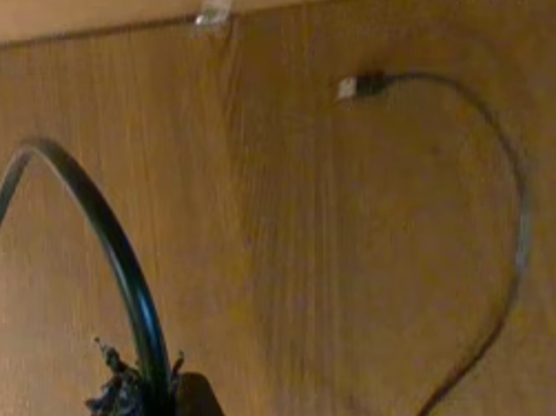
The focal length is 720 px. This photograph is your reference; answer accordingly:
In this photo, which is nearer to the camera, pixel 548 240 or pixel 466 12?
pixel 548 240

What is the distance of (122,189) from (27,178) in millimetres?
64

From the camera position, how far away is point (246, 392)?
43.9 cm

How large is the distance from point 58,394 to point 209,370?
9.2 cm

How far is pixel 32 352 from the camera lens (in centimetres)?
43.1

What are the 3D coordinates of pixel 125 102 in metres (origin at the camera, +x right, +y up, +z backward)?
(-0.103, 0.071, -0.473)

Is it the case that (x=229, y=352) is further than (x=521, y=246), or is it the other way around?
(x=521, y=246)

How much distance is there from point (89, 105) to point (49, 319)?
0.143 meters

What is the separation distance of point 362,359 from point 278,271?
7.2 cm

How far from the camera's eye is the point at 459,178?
482 mm

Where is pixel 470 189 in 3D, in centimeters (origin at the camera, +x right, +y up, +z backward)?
(12.1, 1.3, -48.1)

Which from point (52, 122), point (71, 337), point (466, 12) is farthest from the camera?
point (466, 12)

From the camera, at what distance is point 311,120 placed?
482 millimetres

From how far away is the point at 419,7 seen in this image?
50.8 centimetres

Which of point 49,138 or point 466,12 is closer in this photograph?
point 49,138

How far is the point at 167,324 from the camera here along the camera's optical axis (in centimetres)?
44.3

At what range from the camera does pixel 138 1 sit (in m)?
0.460

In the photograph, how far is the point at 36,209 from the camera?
0.451 m

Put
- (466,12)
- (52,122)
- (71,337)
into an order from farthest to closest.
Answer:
1. (466,12)
2. (52,122)
3. (71,337)

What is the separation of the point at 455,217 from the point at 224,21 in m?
0.201

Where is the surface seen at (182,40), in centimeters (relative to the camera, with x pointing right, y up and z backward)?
(-6.6, 11.5, -48.6)

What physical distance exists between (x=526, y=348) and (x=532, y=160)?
0.391ft

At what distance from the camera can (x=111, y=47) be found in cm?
48.1
